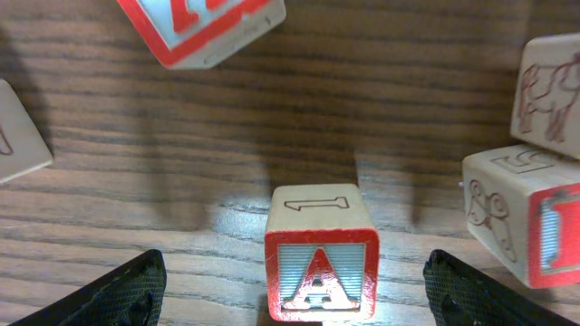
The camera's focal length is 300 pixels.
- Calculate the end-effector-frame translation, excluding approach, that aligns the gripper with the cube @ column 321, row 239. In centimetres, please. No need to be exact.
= 1 to the right; 2 up
